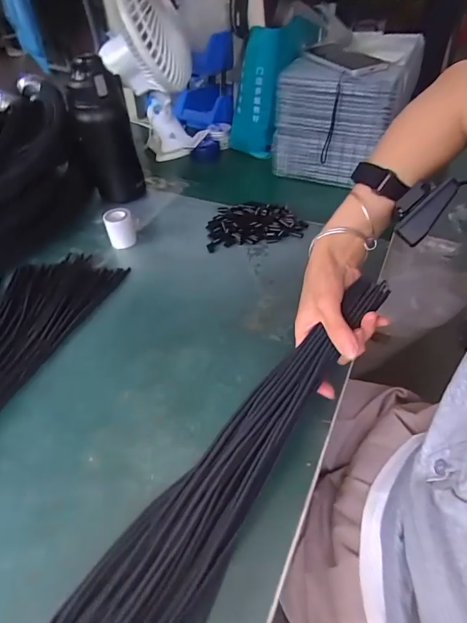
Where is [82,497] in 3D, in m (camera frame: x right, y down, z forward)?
(-0.143, 0.176, 0.367)

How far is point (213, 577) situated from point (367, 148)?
688 mm

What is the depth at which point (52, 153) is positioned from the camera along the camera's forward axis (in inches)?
27.75

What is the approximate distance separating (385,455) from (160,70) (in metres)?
0.752

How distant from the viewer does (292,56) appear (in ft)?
2.451

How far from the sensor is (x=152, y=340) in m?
0.509

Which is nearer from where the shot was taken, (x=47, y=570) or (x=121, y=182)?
(x=47, y=570)

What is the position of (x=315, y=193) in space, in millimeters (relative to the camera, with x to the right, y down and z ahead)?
(164, -235, 776)

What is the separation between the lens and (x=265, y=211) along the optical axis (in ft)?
2.256

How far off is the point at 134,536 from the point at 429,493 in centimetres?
23.7

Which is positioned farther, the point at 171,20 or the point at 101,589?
the point at 171,20

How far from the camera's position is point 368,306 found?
15.54 inches

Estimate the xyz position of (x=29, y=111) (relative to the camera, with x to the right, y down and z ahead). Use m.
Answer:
(-0.393, -0.386, 0.748)

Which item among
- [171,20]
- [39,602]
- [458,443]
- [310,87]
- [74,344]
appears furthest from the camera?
[171,20]

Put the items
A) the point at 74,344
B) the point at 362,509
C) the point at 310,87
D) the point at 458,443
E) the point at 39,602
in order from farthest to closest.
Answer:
1. the point at 310,87
2. the point at 74,344
3. the point at 362,509
4. the point at 39,602
5. the point at 458,443

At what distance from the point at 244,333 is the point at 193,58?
0.714m

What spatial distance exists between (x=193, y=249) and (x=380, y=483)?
430mm

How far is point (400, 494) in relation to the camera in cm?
40.3

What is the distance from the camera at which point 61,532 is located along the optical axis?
1.131 feet

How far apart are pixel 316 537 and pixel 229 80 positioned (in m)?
1.066

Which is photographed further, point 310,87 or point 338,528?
point 310,87

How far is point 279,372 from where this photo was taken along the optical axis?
1.252 feet

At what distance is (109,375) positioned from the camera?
0.470 meters
